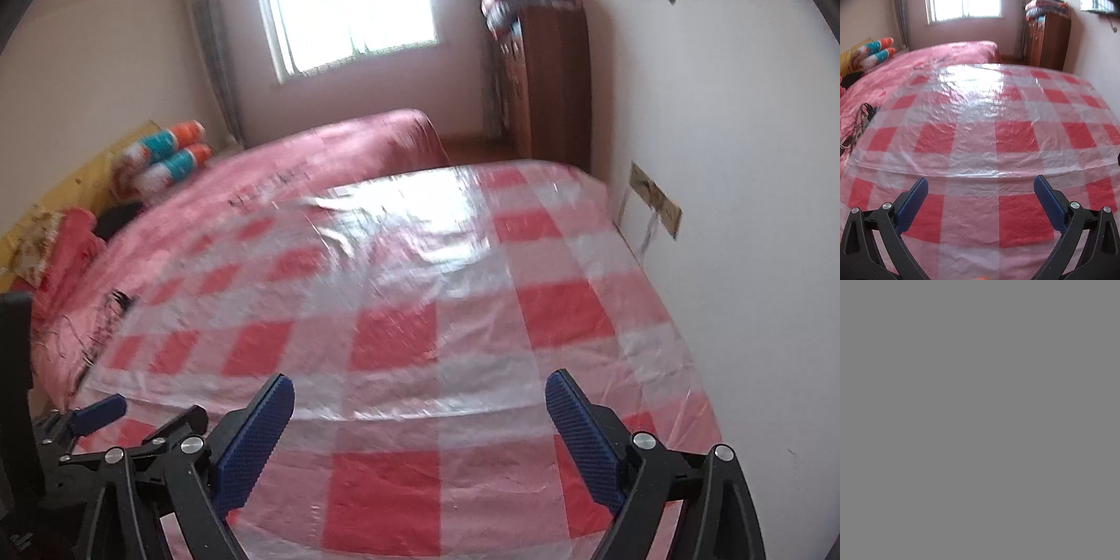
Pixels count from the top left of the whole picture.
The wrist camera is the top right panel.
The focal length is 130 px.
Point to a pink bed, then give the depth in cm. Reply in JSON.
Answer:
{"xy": [943, 53], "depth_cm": 88.5}

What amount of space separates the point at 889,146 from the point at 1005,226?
0.20 m

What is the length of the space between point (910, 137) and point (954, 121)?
76 mm

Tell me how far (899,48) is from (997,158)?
3053 mm

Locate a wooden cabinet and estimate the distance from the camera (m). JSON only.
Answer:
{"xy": [1047, 38], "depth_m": 0.952}

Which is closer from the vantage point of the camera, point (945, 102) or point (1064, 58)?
point (945, 102)

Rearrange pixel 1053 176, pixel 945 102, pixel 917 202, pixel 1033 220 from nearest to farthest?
pixel 917 202
pixel 1033 220
pixel 1053 176
pixel 945 102

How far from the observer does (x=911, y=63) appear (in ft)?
2.78

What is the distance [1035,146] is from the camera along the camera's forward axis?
0.16 meters

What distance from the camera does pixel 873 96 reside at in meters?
0.56

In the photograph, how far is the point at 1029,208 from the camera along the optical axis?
0.379 feet

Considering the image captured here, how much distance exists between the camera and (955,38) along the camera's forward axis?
1923 mm

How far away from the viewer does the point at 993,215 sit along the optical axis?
0.12m

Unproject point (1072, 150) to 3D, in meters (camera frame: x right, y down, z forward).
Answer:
(0.131, 0.015, 0.155)

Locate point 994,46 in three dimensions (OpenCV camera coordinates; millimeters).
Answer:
(147, -986, 1127)

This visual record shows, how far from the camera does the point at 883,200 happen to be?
122 mm

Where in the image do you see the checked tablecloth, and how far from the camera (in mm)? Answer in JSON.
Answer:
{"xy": [978, 137], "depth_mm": 180}

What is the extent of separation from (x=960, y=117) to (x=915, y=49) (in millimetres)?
2979

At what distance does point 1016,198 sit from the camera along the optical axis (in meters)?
0.12

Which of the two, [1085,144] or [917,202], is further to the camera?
[1085,144]
